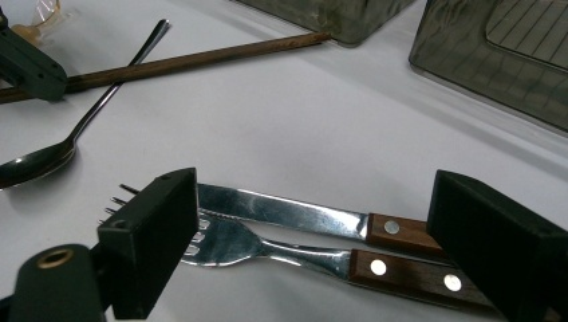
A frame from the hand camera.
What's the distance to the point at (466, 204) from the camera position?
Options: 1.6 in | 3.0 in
3.0 in
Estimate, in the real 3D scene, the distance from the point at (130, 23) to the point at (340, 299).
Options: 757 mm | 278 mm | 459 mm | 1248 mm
278 mm
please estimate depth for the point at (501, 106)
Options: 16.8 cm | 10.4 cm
16.8 cm
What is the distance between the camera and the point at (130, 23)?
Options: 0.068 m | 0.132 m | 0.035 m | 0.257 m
0.257 m
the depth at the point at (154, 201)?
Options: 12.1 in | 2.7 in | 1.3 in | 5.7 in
2.7 in
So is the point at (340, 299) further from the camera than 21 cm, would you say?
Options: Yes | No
No
